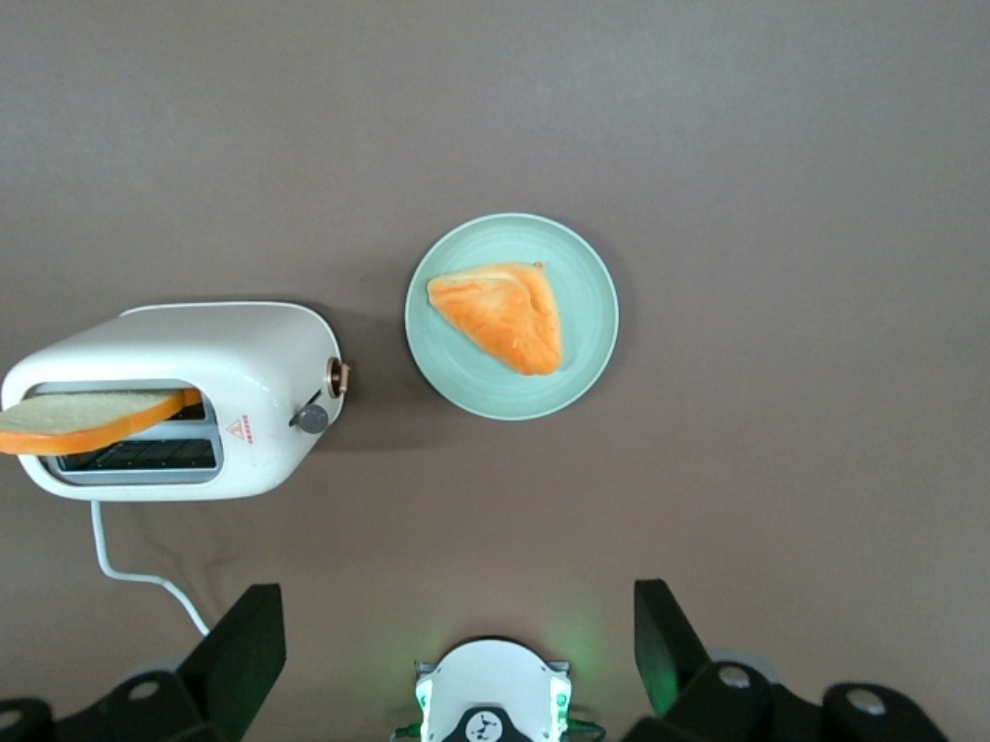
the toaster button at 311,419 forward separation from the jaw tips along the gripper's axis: 307 mm
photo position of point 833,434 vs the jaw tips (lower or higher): Higher
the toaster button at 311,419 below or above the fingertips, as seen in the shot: Above
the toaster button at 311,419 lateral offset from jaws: Left: 140 mm
